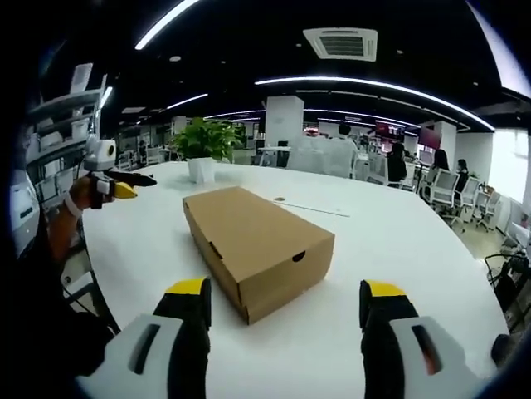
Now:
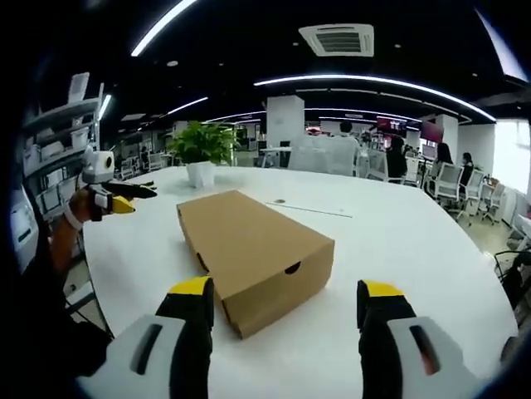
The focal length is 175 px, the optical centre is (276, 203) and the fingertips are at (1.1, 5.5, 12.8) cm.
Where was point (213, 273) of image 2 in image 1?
[226, 260]
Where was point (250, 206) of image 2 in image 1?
[253, 202]
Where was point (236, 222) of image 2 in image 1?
[242, 215]
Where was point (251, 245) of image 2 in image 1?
[259, 236]
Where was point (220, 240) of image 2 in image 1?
[229, 231]
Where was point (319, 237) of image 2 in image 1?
[320, 231]
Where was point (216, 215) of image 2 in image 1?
[223, 209]
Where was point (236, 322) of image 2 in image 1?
[246, 305]
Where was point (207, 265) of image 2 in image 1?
[219, 252]
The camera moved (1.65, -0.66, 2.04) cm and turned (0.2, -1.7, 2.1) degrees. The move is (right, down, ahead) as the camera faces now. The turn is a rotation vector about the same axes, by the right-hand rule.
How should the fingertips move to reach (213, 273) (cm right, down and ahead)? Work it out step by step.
Match in image 1: (226, 260)
Lens distortion: too large to triangulate
Depth ≈ 16.0 cm
Right of the camera ≈ -6.3 cm
Down from the camera ≈ 7.1 cm
Offset = (right, down, depth) − fingertips = (-6.3, 7.1, 16.0) − (1.1, 5.5, 12.8) = (-7.4, 1.6, 3.2) cm
Would the fingertips close on that exact spot? no
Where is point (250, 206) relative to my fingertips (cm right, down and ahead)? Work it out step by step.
Match in image 1: (253, 202)
Lens distortion: small
Without the rotation = (253, 202) rotated by (-0.2, 1.7, -2.1) degrees = (258, 203)
Shift in x = 258 − 250 = 8 px, too small to triangulate
Depth ≈ 33.0 cm
Right of the camera = (x − centre x) × depth / focal length = (250 − 276) × 33.0 / 175 = -4.9 cm
Down from the camera = (y − centre y) × depth / focal length = (206 − 203) × 33.0 / 175 = 0.6 cm
Offset = (right, down, depth) − fingertips = (-4.9, 0.6, 33.0) − (1.1, 5.5, 12.8) = (-6.0, -4.9, 20.2) cm
Would the fingertips close on that exact spot? no
